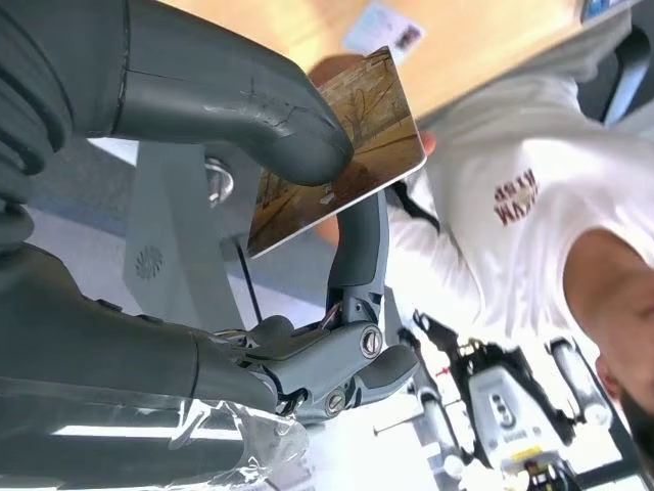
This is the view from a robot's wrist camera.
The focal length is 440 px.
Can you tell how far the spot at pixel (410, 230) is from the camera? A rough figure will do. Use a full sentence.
The distance from the camera to the spot at pixel (410, 230) is 69 centimetres.
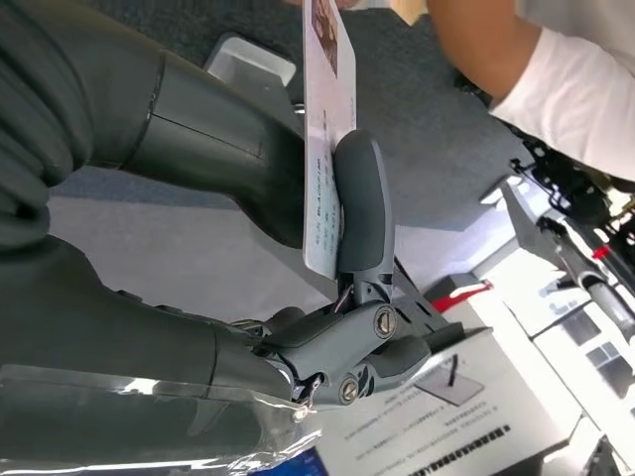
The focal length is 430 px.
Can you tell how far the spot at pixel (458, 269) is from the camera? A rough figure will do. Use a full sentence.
The distance from the camera to the spot at pixel (458, 269) is 492 centimetres.
